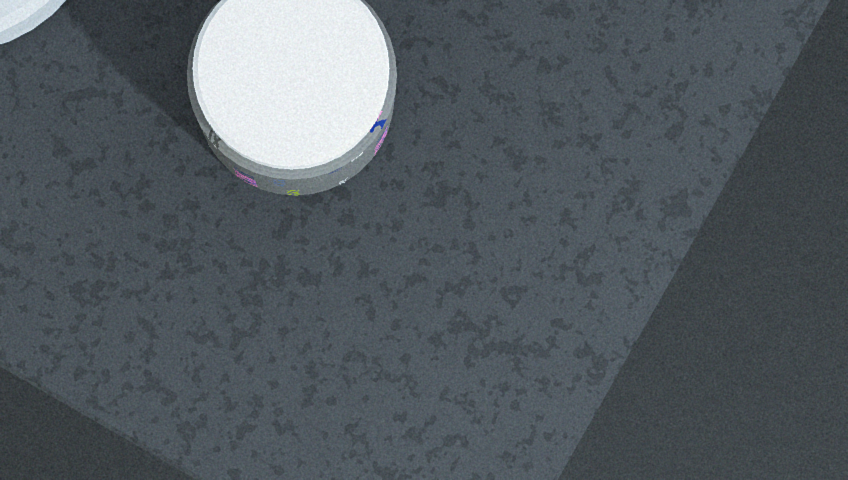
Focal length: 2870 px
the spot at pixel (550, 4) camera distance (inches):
46.2
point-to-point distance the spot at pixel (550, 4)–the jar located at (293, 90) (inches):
5.8
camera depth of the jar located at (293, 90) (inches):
42.2
